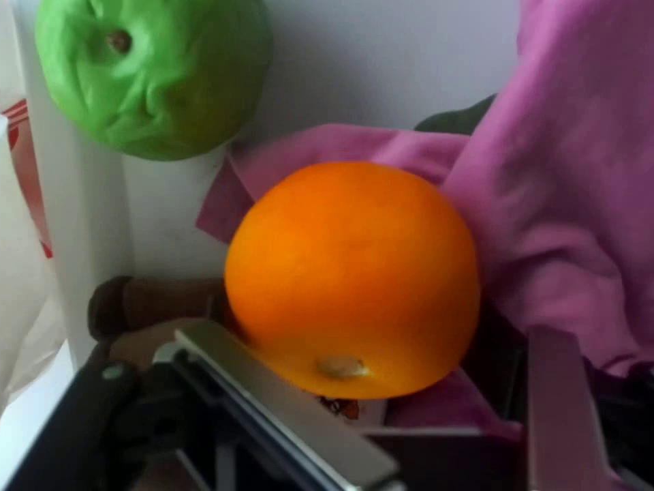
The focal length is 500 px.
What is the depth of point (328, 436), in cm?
8.2
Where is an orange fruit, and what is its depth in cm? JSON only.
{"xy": [354, 266], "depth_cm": 12.0}
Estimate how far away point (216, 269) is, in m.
0.24
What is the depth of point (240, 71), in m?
0.17
